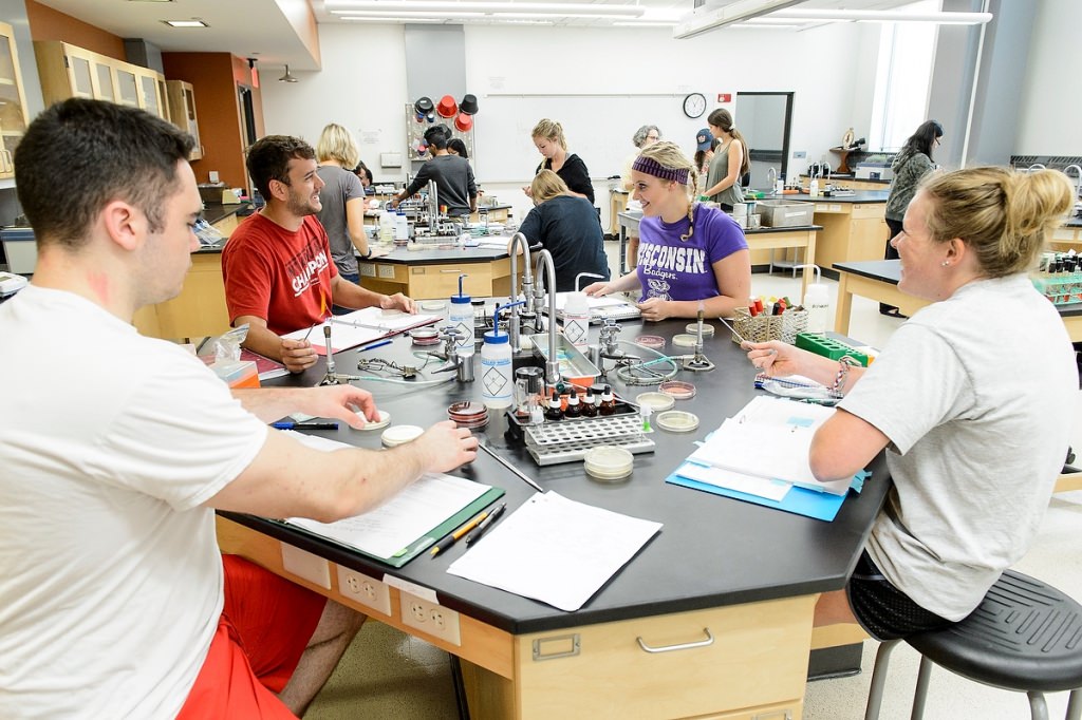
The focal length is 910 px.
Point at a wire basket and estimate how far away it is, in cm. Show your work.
Pixel: (769, 325)
Edges: (733, 326), (807, 324)
Span in the image = sqrt((807 - 733)^2 + (326 - 324)^2) = 74 px
Physical span: about 17.5 cm
Distance = focal length * physical span / span in the image = 910 * 17.5 / 74 = 215.2 cm
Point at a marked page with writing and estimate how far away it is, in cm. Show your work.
Pixel: (555, 550)
Edges: (447, 570), (659, 529)
Span in the image = sqrt((659 - 447)^2 + (570 - 529)^2) = 216 px
Physical span: about 30.0 cm
Distance = focal length * physical span / span in the image = 910 * 30.0 / 216 = 126.4 cm
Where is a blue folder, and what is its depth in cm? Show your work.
Pixel: (789, 501)
Edges: (666, 480), (858, 491)
Span in the image = sqrt((858 - 666)^2 + (491 - 480)^2) = 192 px
Physical span: about 29.6 cm
Distance = focal length * physical span / span in the image = 910 * 29.6 / 192 = 140.3 cm
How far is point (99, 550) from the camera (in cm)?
112.6
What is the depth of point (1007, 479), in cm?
135.1
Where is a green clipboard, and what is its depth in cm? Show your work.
Pixel: (422, 540)
Edges: (281, 523), (502, 494)
Span in the image = sqrt((502 - 281)^2 + (523 - 494)^2) = 223 px
Physical span: about 32.0 cm
Distance = focal length * physical span / span in the image = 910 * 32.0 / 223 = 130.6 cm
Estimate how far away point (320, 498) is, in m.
1.210
